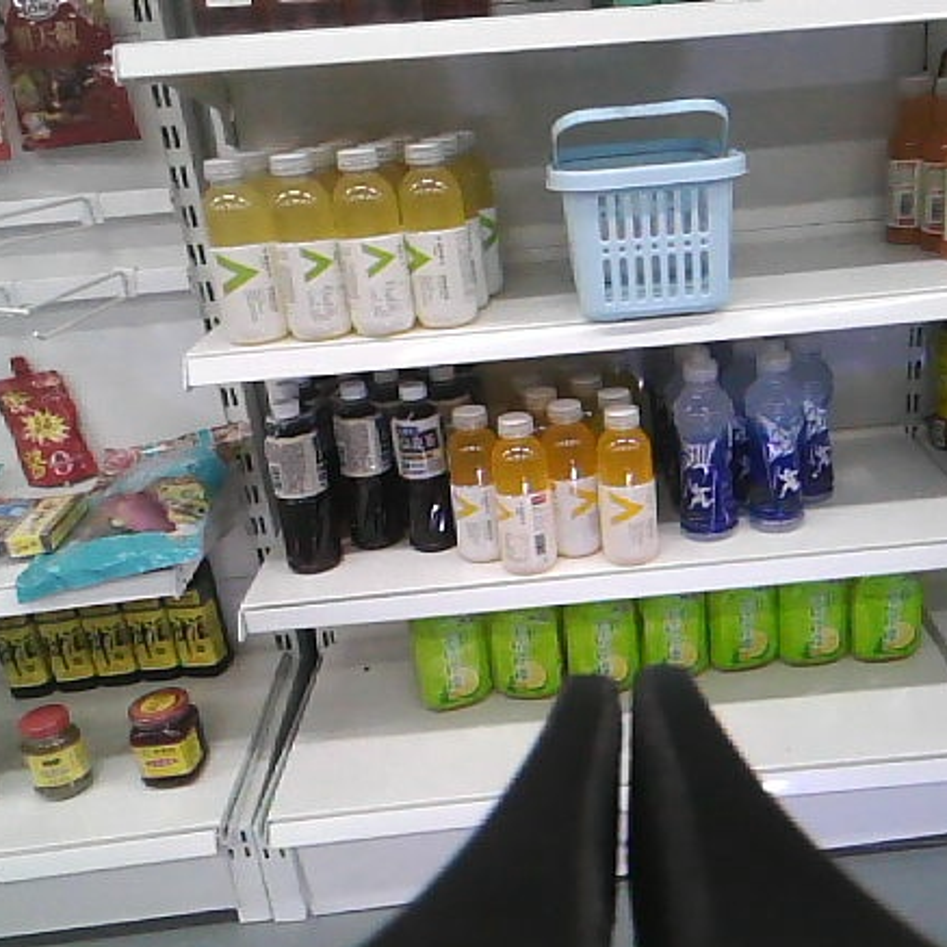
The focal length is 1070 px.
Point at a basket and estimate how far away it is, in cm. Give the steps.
Position in the image: (646, 204)
Endpoints: (565, 218), (733, 202)
Size in pixels = sqrt((733 - 565)^2 + (218 - 202)^2) = 169 px
Actual size: about 16.8 cm
Distance = focal length * actual size / size in pixels = 1070 * 16.8 / 169 = 106.4 cm
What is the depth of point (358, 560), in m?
1.314
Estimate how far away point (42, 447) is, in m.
1.444
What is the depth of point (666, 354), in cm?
132.8
